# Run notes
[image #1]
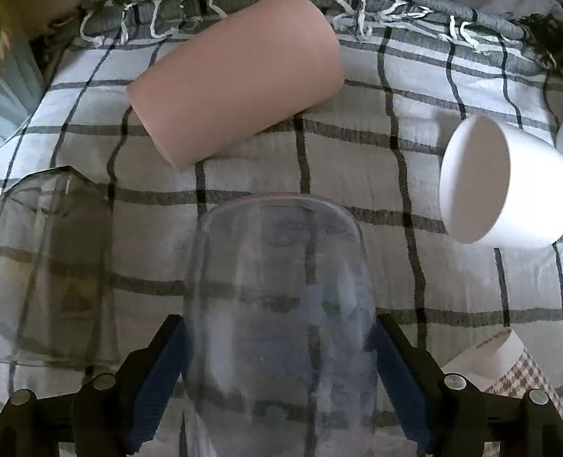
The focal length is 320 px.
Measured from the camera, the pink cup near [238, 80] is 13.9 cm away.
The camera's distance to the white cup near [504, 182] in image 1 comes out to 10.9 cm.
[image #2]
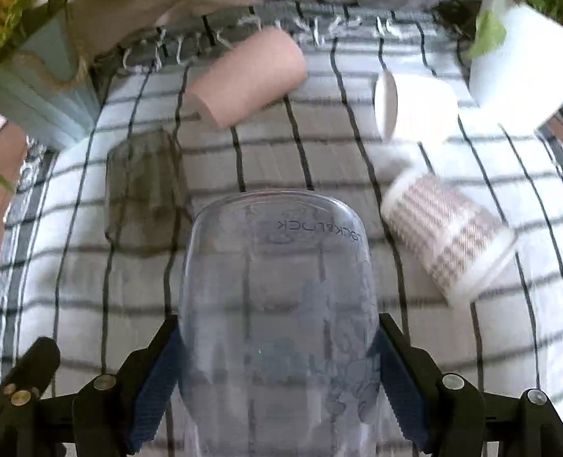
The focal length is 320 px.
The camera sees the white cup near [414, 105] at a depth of 22.8 cm.
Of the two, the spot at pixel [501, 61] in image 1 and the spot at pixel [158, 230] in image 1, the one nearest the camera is the spot at pixel [158, 230] in image 1.
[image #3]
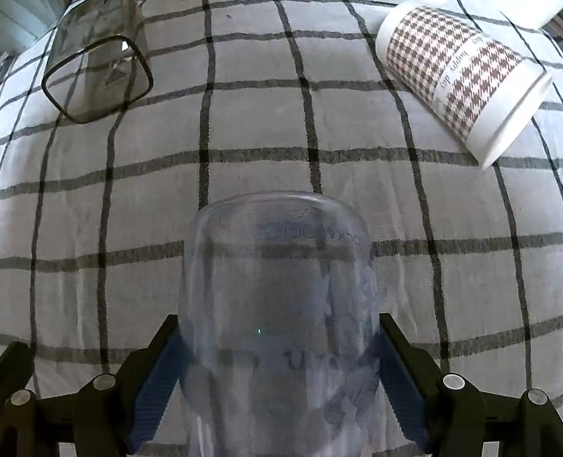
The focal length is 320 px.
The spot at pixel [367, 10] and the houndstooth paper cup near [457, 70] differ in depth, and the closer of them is the houndstooth paper cup near [457, 70].
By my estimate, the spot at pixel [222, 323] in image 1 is 9.3 cm from the camera.
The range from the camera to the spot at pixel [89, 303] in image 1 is 14.7 cm.
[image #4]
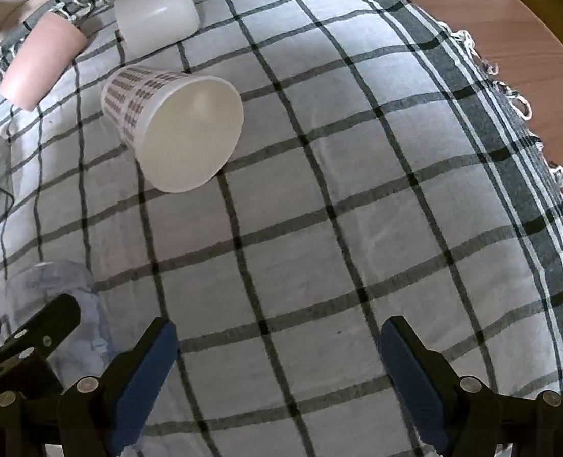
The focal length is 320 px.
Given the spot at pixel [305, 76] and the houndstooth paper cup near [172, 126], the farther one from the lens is the spot at pixel [305, 76].
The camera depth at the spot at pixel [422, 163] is 18.7 cm.
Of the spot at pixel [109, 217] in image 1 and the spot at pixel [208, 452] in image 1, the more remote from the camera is the spot at pixel [109, 217] in image 1.
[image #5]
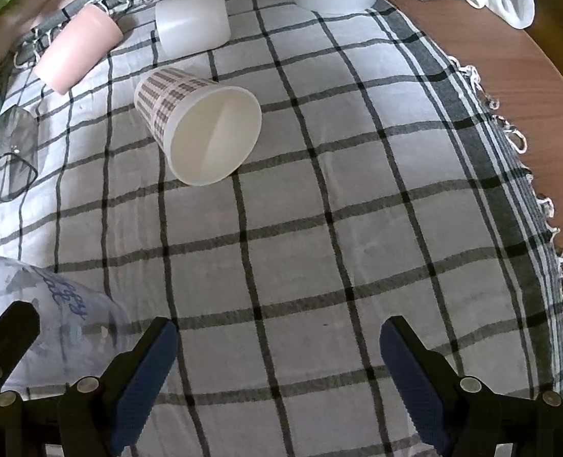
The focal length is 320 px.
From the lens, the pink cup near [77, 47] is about 26.1 cm away.
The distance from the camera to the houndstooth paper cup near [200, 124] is 18.2 cm.
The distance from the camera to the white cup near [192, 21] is 23.5 cm.
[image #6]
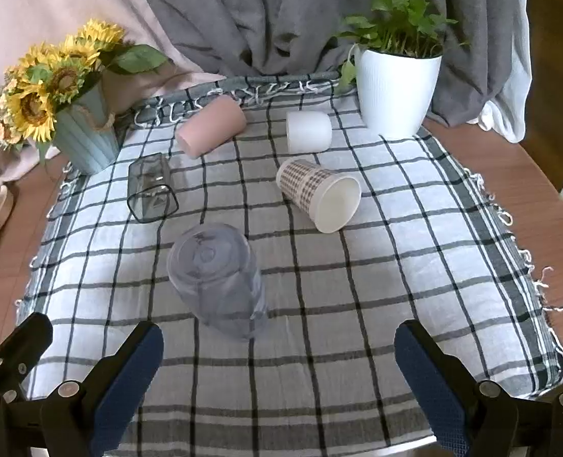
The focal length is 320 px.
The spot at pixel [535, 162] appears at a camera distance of 44.2 cm.
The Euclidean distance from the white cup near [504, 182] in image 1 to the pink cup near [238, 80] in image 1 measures 13.0 cm.
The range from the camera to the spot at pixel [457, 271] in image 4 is 16.7 cm.
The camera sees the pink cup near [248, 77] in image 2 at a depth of 26.4 cm.
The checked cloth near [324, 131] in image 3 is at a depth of 16.8 cm.
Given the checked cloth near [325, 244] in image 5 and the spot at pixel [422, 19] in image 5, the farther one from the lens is the spot at pixel [422, 19] in image 5.
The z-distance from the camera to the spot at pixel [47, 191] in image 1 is 11.6 cm.
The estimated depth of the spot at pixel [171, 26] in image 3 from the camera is 20.5 cm.
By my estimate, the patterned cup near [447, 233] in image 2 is 17.7 cm from the camera.
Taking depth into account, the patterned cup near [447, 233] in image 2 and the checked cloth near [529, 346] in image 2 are 13.5 cm apart.
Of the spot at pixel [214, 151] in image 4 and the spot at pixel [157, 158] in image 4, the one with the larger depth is the spot at pixel [214, 151] in image 4.
